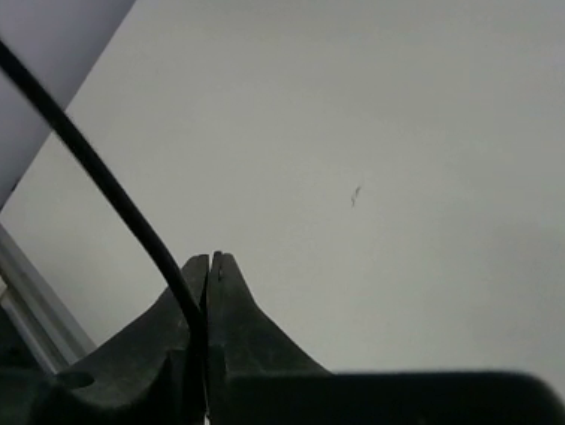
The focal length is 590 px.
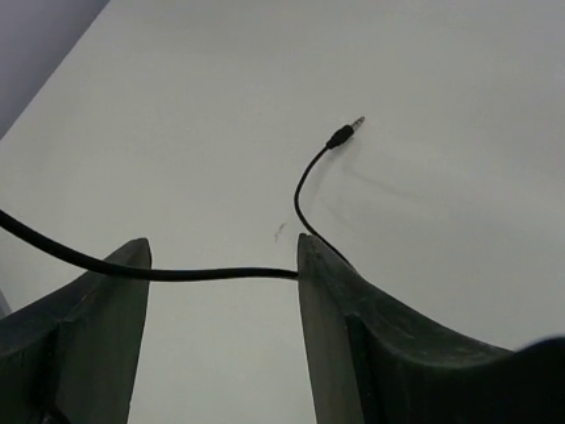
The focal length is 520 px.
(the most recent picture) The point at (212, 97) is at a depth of 42.8 cm.
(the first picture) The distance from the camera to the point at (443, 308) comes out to 29.4 cm.
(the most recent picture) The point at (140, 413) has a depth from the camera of 32.5 cm.
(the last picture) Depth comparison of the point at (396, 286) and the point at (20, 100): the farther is the point at (20, 100).
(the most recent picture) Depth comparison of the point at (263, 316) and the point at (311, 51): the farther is the point at (311, 51).
